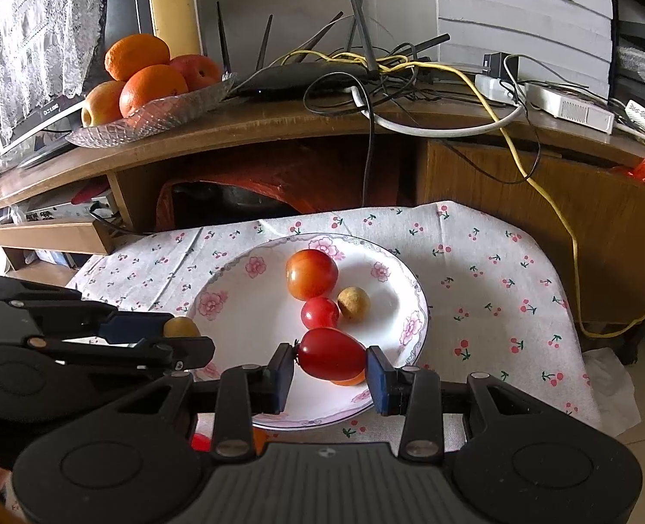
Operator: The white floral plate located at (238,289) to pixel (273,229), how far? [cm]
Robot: 10.7 cm
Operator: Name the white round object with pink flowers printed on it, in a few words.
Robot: A floral plate
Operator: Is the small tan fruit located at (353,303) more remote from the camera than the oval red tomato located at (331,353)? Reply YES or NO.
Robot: YES
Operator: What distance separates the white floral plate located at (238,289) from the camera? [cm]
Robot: 27.9 cm
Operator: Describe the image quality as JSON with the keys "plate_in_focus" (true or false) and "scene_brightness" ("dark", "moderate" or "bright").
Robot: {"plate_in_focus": true, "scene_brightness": "moderate"}
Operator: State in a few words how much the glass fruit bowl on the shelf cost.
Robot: Can't tell from the photo
